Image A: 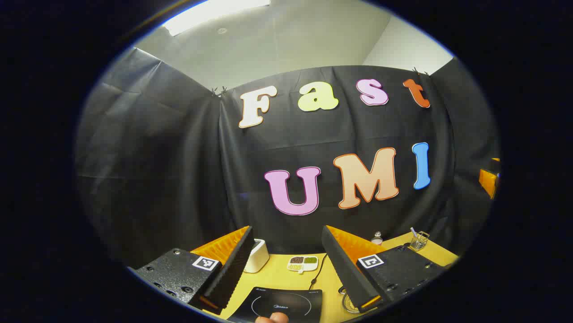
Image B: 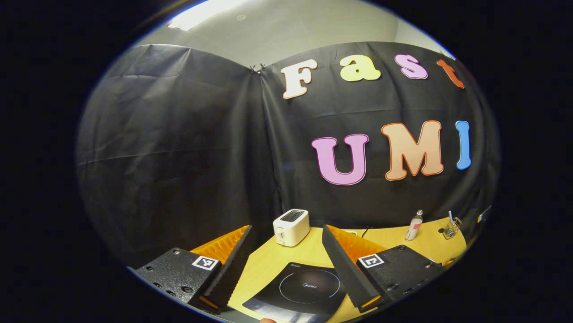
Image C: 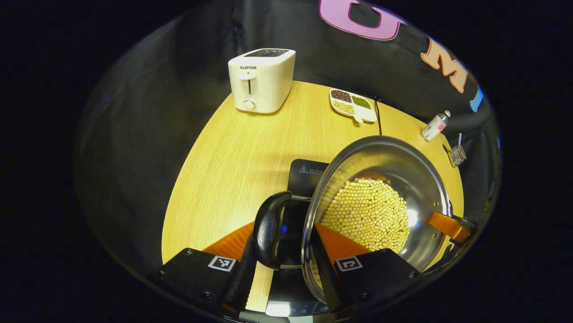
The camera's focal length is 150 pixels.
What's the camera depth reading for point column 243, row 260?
0.074 metres
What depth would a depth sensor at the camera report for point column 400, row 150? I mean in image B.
0.521 metres
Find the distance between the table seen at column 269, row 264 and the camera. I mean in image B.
0.462 metres
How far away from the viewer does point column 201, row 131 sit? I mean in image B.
0.520 metres
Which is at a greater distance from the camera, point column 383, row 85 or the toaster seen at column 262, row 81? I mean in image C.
Point column 383, row 85
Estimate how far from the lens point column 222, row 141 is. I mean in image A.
0.844 metres
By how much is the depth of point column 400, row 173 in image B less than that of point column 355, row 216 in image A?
0.119 metres
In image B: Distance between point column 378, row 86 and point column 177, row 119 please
0.963 metres
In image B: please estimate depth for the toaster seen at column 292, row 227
0.591 metres
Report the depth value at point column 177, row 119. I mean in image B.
0.416 metres
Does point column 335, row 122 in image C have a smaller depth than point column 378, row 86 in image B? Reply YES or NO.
YES
